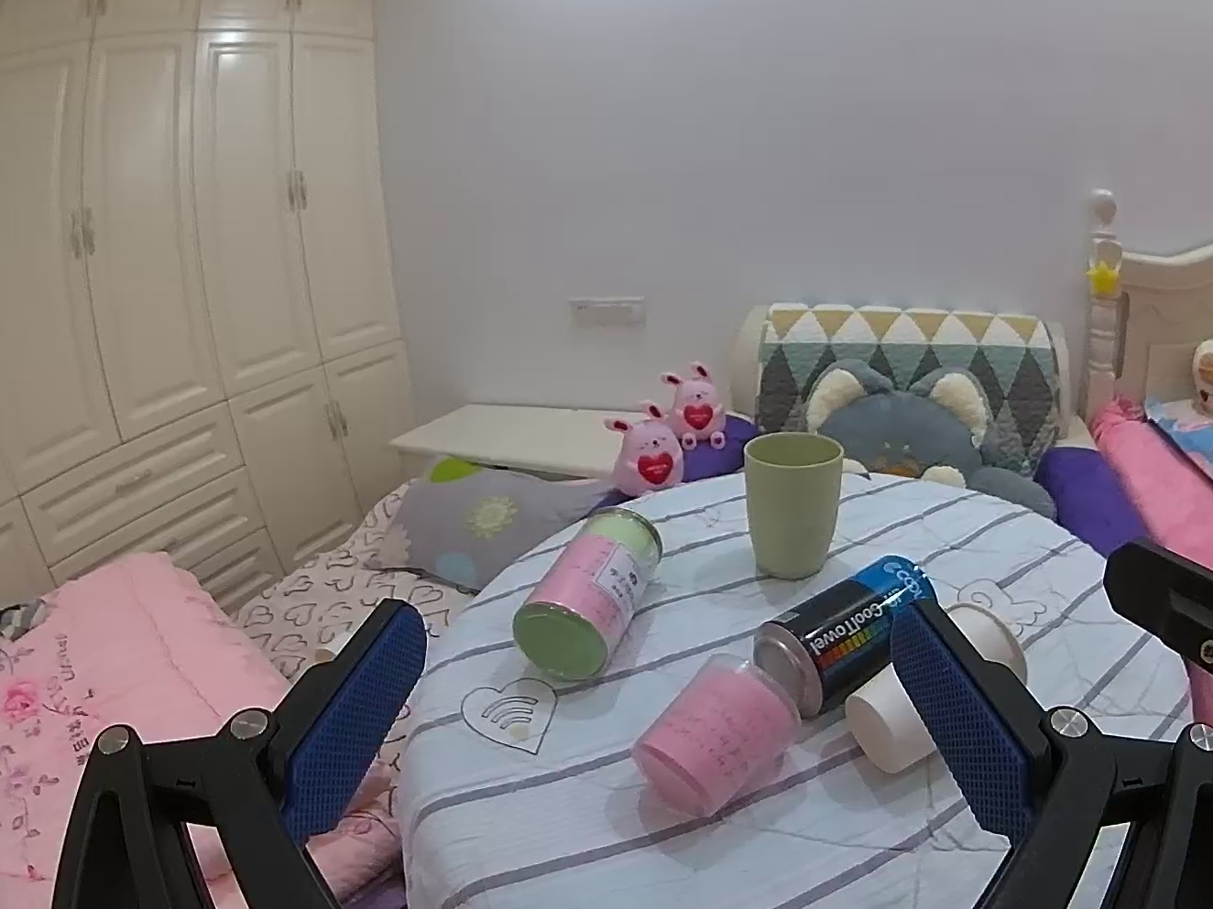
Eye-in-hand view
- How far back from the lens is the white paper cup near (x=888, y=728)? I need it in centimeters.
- Approximately 23.5 cm.
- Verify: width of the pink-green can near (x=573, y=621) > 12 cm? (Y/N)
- N
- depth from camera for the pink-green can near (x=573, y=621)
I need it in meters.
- Somewhere near 0.331 m.
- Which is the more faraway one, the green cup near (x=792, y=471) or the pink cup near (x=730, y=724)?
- That would be the green cup.
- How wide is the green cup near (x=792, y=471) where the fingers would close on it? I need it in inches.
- Somewhere near 2.8 in.
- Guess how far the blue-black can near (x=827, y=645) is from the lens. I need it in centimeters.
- 28.9 cm.
